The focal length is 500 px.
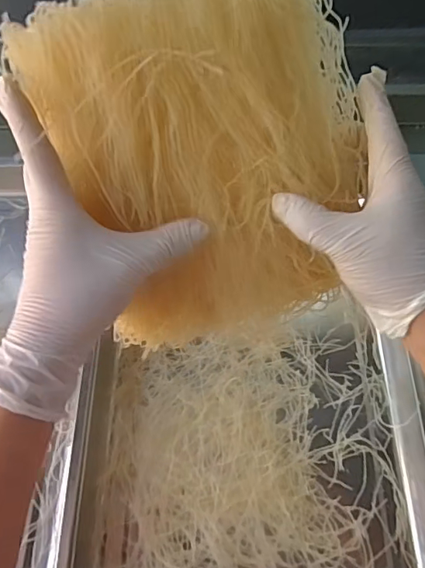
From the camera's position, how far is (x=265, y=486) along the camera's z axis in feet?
1.809

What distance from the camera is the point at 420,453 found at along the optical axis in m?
0.548

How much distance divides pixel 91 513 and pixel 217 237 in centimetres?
39.3

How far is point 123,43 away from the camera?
268mm

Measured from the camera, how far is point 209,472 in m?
0.560

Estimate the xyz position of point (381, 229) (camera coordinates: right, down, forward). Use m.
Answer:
(0.092, -0.029, 0.268)

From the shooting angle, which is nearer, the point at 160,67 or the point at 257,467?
the point at 160,67

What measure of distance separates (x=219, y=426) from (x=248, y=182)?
14.55 inches

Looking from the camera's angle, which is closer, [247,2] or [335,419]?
[247,2]

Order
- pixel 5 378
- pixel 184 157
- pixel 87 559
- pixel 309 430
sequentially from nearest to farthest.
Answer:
1. pixel 5 378
2. pixel 184 157
3. pixel 87 559
4. pixel 309 430

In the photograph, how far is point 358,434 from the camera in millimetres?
596

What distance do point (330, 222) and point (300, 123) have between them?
6.2 cm

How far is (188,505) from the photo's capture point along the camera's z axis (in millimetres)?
552

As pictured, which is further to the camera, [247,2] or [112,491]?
[112,491]

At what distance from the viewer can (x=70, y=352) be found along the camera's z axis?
272mm

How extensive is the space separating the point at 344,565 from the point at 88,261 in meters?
0.454

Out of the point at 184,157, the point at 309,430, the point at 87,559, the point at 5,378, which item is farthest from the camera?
the point at 309,430

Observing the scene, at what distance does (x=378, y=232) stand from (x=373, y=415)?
0.400 m

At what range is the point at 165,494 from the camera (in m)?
0.558

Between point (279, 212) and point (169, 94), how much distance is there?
91 millimetres

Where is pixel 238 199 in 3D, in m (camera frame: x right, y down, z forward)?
(0.016, -0.051, 0.302)

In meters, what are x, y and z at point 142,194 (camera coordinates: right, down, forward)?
(-0.042, -0.053, 0.301)

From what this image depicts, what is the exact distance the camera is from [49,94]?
286 millimetres
